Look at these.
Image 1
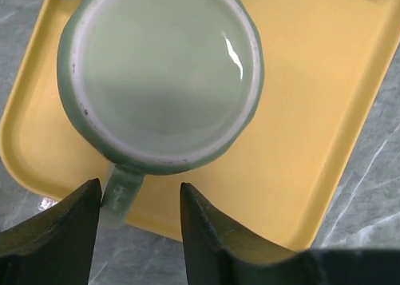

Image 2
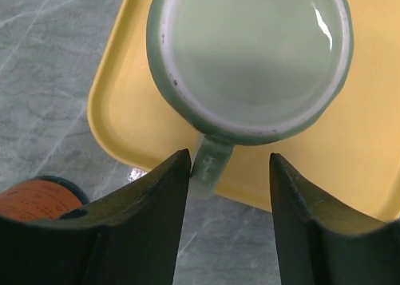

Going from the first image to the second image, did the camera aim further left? yes
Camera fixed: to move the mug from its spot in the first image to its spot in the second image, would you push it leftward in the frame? no
